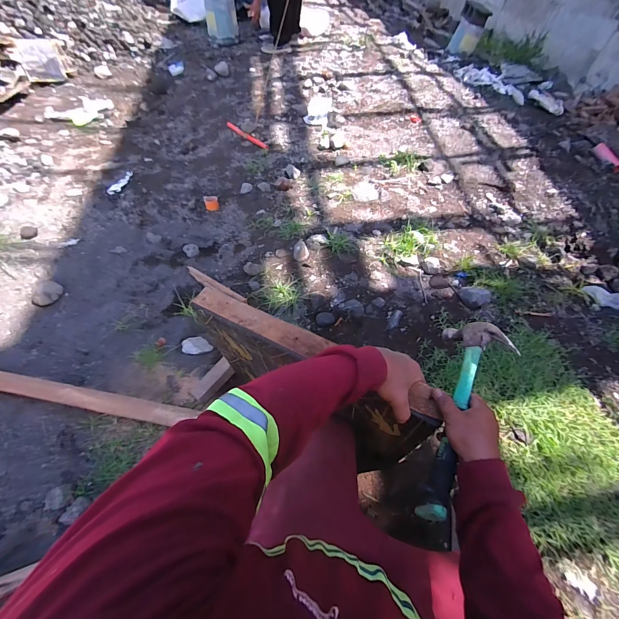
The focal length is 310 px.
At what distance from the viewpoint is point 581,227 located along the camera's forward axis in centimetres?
156.1

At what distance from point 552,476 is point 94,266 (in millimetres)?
1643

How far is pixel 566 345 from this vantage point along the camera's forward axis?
3.649 feet

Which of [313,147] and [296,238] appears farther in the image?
[313,147]

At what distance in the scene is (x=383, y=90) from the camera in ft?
7.38

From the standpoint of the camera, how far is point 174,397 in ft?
3.06

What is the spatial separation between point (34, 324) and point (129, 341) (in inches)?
12.69

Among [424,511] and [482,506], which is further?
[424,511]

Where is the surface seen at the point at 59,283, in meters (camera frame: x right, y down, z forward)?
(-0.915, -0.095, 1.135)

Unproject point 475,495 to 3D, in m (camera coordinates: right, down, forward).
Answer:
(0.195, 0.219, 0.364)

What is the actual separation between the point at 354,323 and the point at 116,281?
91.2 cm

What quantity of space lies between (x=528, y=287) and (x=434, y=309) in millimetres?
455

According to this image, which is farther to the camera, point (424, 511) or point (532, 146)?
point (532, 146)

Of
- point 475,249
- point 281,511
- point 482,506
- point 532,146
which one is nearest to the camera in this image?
point 482,506

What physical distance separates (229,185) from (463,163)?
135.0 centimetres

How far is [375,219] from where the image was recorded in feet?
5.07

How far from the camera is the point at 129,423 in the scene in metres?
0.88

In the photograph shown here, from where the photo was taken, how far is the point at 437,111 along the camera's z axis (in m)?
2.11

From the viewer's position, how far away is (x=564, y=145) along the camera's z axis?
1898 mm

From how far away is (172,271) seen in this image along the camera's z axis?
1.25m

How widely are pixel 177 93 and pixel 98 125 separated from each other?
25.46 inches

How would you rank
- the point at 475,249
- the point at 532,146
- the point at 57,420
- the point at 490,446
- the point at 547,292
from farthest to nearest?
the point at 532,146
the point at 475,249
the point at 547,292
the point at 57,420
the point at 490,446

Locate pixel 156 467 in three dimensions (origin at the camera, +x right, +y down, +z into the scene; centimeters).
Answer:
(-11.3, 11.7, 23.0)
